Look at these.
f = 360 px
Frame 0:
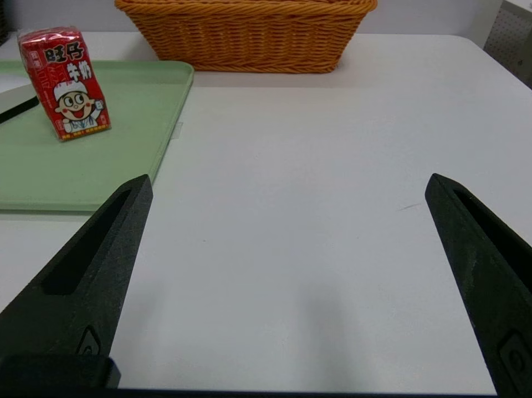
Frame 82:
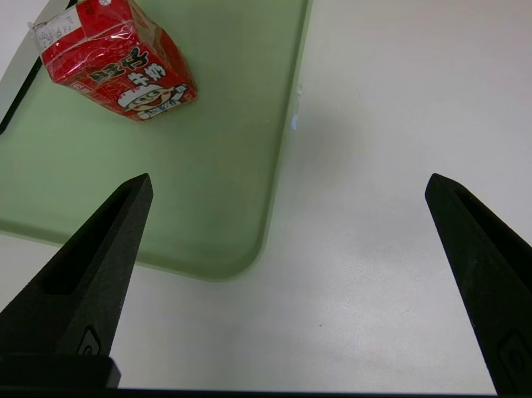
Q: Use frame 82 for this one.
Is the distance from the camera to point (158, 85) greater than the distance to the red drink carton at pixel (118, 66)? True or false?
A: true
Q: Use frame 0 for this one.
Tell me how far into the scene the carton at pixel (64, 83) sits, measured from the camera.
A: About 301mm.
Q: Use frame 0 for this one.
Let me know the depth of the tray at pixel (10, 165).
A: Somewhere near 302mm.
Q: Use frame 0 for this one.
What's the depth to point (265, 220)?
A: The depth is 261mm.
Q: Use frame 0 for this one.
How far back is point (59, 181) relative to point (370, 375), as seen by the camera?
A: Approximately 107mm.
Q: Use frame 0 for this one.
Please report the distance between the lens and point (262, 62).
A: It's roughly 442mm from the lens.
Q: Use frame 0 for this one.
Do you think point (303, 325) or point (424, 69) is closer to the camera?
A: Point (303, 325), it seems.
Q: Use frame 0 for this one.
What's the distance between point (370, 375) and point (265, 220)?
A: 121mm
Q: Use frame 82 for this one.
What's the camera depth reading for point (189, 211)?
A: About 249mm from the camera.
